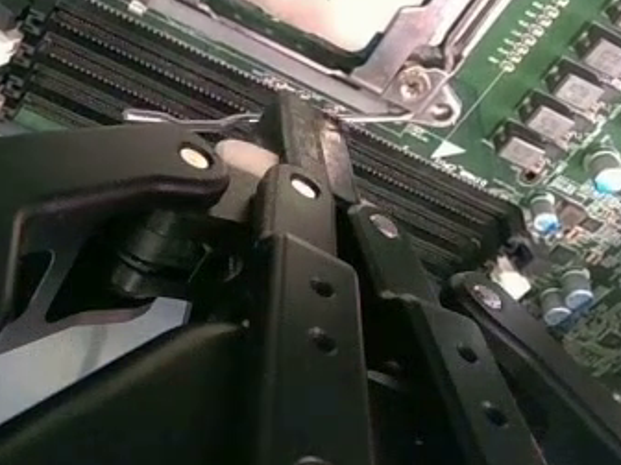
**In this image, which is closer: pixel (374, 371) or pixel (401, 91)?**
pixel (374, 371)

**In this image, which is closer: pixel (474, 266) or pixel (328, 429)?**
pixel (328, 429)

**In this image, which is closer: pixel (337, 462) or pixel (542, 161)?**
pixel (337, 462)

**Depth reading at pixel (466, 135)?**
7.7in

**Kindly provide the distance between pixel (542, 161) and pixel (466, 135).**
0.9in

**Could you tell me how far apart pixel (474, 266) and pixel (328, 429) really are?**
5.8in

